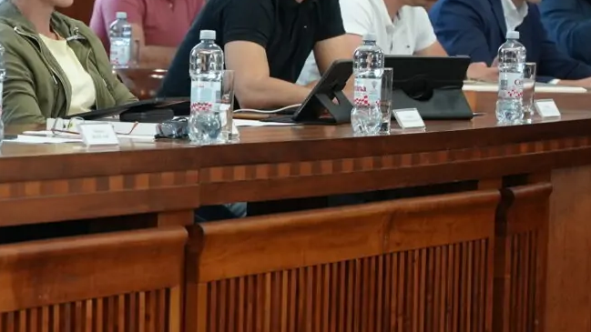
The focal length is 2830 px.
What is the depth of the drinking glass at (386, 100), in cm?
632.0
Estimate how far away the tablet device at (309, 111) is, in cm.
668.9
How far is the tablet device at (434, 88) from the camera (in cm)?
700.0
